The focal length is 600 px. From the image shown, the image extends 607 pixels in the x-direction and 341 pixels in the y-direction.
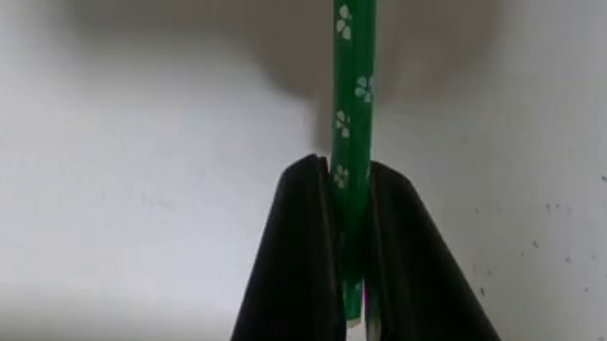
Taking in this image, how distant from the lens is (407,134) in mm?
149

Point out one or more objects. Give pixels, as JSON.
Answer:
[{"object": "chopstick", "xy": [352, 33]}]

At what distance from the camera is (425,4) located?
134 millimetres

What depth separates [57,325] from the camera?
178mm

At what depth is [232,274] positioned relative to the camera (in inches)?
6.61
